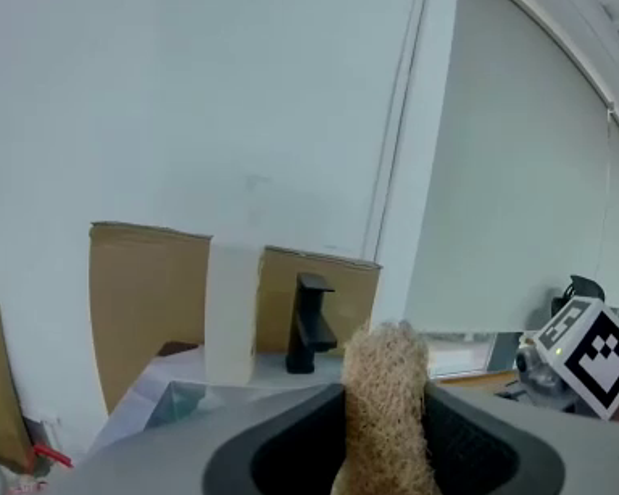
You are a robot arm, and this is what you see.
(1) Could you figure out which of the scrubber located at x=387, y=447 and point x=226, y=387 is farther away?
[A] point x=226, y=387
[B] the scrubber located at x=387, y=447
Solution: A
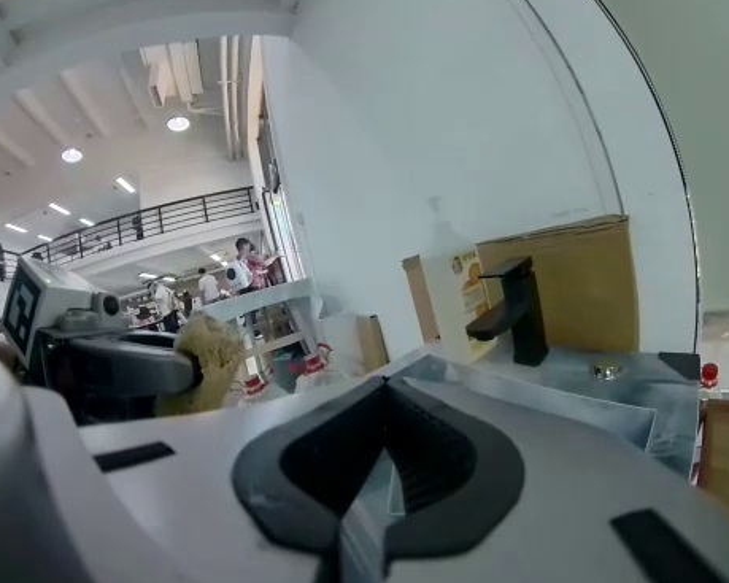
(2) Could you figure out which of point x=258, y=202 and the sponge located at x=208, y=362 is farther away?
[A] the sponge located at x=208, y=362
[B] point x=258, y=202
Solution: B
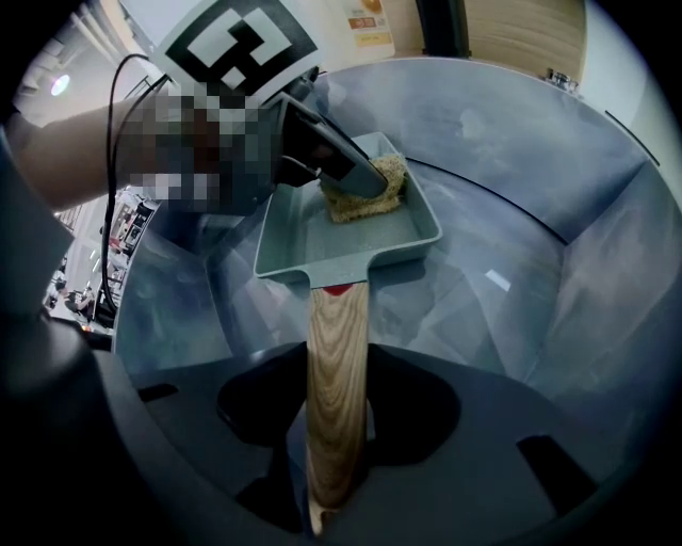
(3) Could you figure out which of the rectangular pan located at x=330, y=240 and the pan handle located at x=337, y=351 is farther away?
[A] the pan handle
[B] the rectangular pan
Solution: B
